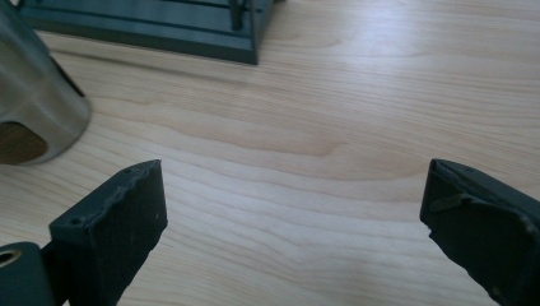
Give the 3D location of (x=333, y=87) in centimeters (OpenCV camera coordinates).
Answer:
(4.4, -4.6, 19.3)

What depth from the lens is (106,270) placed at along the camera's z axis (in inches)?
2.41

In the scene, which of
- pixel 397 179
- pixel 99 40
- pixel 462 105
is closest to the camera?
pixel 397 179

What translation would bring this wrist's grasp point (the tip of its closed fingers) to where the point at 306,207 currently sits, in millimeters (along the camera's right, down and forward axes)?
(11, 23, 37)

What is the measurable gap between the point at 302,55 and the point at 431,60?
9.4cm

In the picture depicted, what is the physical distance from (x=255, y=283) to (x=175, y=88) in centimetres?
14.5

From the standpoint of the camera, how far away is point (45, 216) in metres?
0.157

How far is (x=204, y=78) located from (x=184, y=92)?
0.062ft

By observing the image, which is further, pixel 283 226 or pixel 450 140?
pixel 450 140

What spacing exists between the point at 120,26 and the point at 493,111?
281mm

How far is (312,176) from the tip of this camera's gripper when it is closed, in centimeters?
4.9

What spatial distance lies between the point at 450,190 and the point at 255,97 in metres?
0.140

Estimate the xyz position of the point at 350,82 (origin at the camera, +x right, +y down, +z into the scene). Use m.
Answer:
(0.057, -0.050, 0.195)

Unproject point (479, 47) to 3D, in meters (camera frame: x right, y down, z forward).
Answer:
(0.156, -0.078, 0.205)

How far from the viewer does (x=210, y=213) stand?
151 millimetres

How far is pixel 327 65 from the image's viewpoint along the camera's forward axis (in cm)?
20.5

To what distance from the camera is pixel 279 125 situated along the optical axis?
0.179m

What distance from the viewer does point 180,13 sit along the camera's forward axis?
222 millimetres

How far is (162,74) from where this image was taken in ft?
0.694

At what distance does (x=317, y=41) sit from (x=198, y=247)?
176 millimetres

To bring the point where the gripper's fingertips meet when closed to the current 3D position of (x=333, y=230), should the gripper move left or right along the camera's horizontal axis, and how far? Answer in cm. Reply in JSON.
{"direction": "right", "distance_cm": 2.4}

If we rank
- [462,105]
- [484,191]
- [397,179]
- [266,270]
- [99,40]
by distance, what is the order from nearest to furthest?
[484,191] < [266,270] < [397,179] < [462,105] < [99,40]

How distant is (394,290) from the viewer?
0.126 m

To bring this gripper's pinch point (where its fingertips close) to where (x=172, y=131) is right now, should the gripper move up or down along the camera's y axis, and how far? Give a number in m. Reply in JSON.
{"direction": "up", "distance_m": 0.020}

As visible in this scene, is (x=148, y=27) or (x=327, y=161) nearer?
(x=327, y=161)

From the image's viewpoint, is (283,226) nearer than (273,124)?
Yes

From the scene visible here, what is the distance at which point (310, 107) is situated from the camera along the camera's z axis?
185 millimetres
